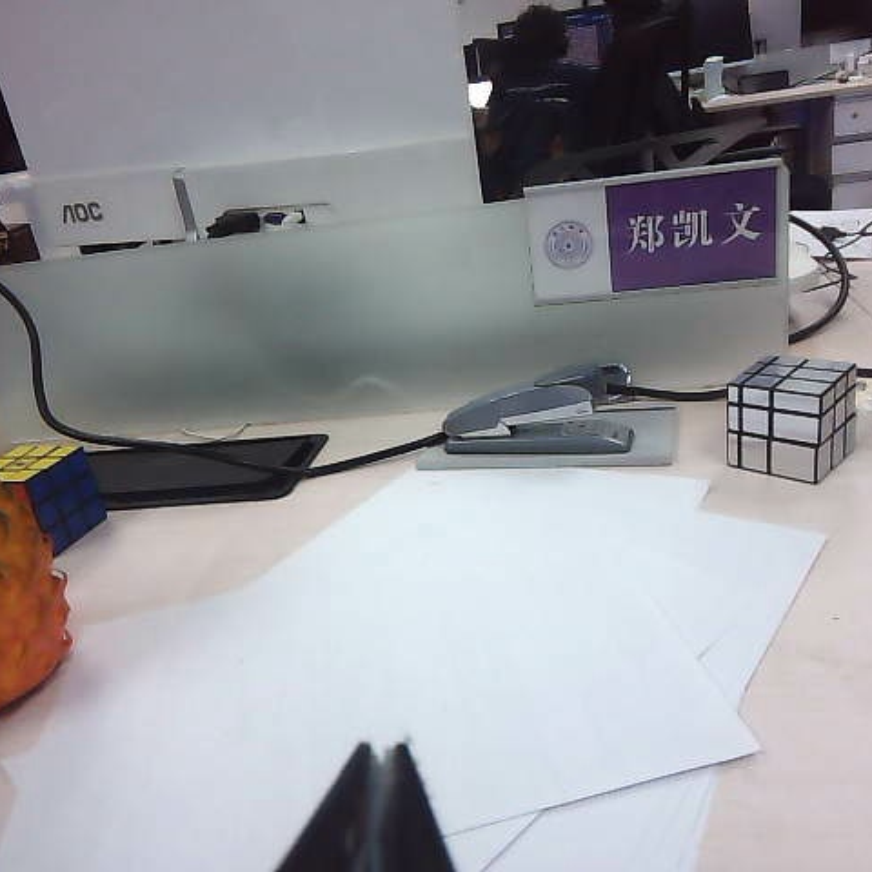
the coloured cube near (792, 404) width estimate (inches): 3.0
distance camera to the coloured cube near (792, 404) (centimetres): 49.1
